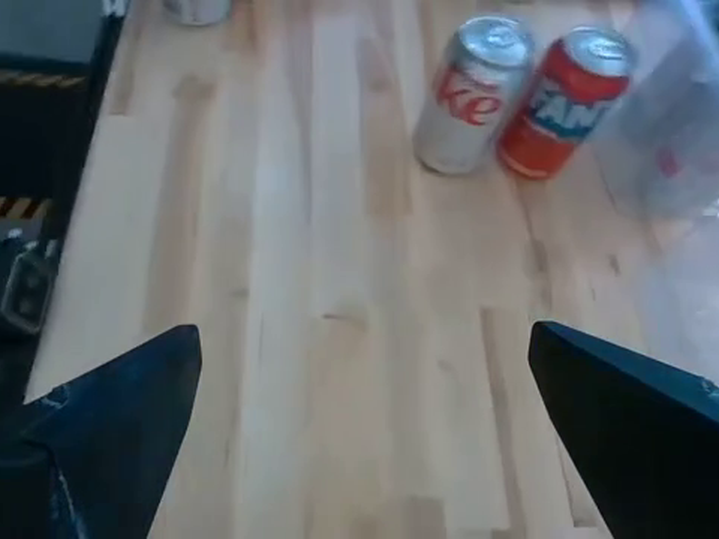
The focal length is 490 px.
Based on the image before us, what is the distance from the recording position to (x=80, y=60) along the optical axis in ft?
4.991

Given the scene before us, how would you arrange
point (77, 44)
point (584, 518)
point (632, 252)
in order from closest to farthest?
1. point (584, 518)
2. point (632, 252)
3. point (77, 44)

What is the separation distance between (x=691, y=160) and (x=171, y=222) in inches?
16.60

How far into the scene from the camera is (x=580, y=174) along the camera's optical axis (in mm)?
467

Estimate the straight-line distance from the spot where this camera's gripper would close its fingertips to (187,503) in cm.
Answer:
25.1

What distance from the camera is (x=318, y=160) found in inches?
16.83

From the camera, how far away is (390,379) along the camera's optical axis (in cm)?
35.2

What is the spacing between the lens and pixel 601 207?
45.3cm

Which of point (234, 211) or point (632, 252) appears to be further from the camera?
point (632, 252)

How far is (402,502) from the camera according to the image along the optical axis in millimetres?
317

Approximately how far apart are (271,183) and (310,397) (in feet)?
0.596

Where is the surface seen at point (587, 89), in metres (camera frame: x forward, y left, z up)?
(0.354, -0.162, 0.128)

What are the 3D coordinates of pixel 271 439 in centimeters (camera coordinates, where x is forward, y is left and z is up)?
(32.0, 5.8, -11.2)

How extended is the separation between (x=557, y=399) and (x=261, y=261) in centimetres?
29.5

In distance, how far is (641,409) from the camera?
83mm

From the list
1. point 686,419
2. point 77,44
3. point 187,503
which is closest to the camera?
point 686,419

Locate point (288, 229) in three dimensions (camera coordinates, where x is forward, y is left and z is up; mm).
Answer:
(392, 58, 32)

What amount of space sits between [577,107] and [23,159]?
1.487 metres

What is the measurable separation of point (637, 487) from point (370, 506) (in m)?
0.258

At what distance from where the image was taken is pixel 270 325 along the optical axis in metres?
0.355

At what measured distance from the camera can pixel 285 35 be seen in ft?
1.614

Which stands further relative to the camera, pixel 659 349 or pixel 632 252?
pixel 632 252

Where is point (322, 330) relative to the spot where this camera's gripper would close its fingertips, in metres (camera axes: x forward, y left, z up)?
(0.250, 0.032, -0.027)

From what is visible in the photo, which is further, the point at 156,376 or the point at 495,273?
the point at 495,273

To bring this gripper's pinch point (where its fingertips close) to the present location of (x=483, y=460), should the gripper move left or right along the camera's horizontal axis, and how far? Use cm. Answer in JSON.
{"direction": "right", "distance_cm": 8.0}

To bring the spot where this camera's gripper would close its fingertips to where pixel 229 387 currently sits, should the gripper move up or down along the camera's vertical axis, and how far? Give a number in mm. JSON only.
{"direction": "down", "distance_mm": 63}

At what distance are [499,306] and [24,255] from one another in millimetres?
341
